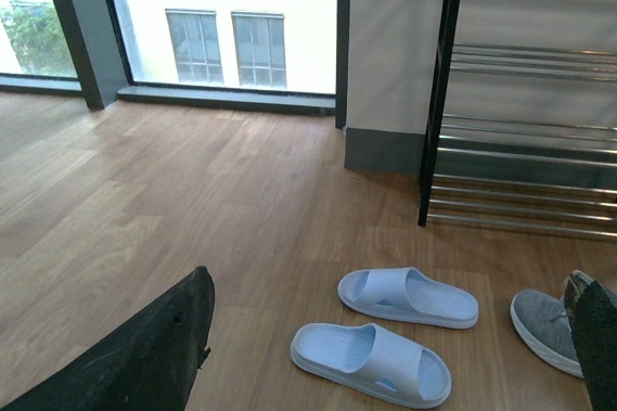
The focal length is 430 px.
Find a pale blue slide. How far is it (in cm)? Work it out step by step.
Position in the image: (367, 358)
Opposite edges: (298, 331), (450, 389)
Span in the image = √((450 − 298)² + (389 − 331)²) = 163 px
Real span ≈ 22.4 cm
Distance = focal length × real span / span in the image = 430 × 22.4 / 163 = 59.1 cm
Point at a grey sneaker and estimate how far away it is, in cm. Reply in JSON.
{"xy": [538, 316], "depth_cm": 67.7}
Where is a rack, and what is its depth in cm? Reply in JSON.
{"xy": [577, 209], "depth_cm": 94.2}
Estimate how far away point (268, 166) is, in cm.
109.3
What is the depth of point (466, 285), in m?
0.76
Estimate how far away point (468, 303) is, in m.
0.70
